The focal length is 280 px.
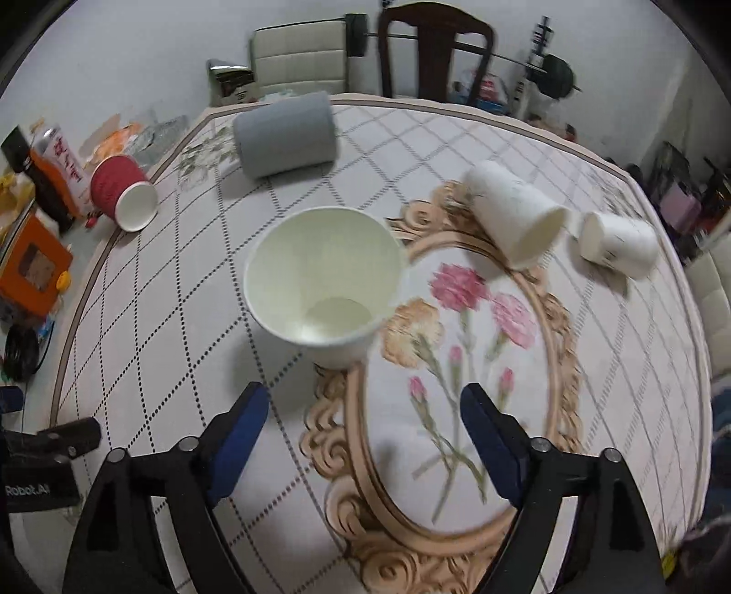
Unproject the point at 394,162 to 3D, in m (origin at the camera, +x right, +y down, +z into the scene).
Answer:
(0.036, -0.169, 0.290)

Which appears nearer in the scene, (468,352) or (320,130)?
(468,352)

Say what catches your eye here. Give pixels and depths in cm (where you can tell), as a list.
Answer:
- white paper cup [325, 288]
- red ribbed cup [124, 199]
- cream chair [299, 60]
- dark chair [437, 50]
- grey cup [286, 135]: 22.8 cm

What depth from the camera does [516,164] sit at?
0.305 metres

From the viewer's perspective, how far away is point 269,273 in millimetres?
140

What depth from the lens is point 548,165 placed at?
313mm

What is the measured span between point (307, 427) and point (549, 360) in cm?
19.3

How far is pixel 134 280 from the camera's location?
225mm

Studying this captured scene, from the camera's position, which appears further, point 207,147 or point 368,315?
point 207,147

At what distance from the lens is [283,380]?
0.187 meters

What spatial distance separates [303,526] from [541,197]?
29.6 cm

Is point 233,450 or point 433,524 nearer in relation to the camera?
point 233,450

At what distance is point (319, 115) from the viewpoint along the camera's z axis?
0.731 ft

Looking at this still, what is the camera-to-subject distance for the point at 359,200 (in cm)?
26.1

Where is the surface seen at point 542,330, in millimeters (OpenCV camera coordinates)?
(150, 16, 202)

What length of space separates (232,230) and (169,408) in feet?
0.572

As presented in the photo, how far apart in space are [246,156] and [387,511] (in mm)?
321

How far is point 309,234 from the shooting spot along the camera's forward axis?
148 mm
